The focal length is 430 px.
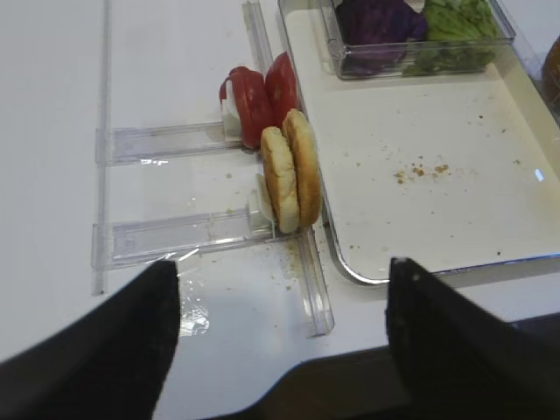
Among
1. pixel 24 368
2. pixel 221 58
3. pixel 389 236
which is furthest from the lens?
pixel 221 58

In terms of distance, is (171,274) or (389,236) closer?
(171,274)

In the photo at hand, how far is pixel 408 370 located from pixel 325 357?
0.800 ft

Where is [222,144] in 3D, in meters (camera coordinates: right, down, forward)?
(-0.058, -0.044, 0.422)

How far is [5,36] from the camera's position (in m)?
0.473

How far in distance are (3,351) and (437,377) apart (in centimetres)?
34.0

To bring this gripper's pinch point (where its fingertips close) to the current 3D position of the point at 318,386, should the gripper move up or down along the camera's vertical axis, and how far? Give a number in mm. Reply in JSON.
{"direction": "down", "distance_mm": 119}

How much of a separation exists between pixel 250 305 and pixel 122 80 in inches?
10.75

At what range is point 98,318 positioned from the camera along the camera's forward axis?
0.278 ft

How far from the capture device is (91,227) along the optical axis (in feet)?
1.214

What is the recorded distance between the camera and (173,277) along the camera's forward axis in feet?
0.371

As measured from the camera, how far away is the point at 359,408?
1.039ft

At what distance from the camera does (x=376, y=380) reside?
1.074 ft

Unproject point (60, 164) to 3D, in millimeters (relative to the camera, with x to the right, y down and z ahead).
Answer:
(-203, -23, 399)

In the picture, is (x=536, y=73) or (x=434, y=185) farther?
(x=536, y=73)

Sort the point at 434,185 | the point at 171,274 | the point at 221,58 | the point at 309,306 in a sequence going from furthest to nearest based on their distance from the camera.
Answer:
the point at 221,58 > the point at 434,185 > the point at 309,306 > the point at 171,274

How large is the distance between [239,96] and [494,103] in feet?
0.938

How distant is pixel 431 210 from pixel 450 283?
6.8 cm

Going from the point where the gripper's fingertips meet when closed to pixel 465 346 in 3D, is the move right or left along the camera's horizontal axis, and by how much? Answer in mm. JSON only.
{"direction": "right", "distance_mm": 31}

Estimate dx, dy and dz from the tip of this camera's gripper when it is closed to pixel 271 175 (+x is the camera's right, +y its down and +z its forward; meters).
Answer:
(-0.008, -0.039, 0.202)

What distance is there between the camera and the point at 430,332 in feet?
0.299

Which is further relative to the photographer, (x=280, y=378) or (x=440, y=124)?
(x=440, y=124)

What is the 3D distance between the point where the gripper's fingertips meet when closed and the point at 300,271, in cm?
24.8

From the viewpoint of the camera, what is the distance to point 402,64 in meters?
0.468

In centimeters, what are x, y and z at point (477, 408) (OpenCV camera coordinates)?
(3.2, 3.6, 7.1)

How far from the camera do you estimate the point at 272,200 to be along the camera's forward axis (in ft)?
1.102
